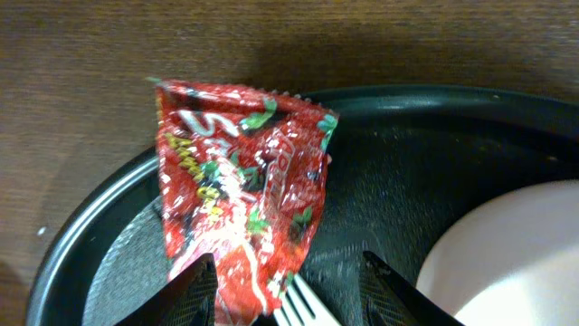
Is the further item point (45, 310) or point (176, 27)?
point (45, 310)

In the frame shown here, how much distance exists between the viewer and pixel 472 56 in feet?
0.342

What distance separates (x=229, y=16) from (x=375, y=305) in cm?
11.1

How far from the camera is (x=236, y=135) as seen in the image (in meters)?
0.096

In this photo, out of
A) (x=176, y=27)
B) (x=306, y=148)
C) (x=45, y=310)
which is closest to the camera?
(x=306, y=148)

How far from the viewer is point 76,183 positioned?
0.478ft

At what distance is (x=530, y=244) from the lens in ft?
0.304

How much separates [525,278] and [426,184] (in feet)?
0.138

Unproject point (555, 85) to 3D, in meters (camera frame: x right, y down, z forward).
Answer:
(0.094, -0.028, 0.103)

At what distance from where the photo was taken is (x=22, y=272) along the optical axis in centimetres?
17.0

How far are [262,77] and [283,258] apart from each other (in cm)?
7.1

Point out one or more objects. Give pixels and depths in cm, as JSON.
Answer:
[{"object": "red snack wrapper", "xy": [241, 181], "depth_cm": 10.0}]

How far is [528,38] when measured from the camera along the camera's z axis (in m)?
0.100

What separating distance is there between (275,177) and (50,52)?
0.119 meters

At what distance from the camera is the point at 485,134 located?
10.5 cm

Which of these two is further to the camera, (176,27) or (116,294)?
(116,294)

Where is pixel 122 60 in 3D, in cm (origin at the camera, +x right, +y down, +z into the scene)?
(-7.2, -4.4, 12.4)

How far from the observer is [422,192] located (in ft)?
0.384
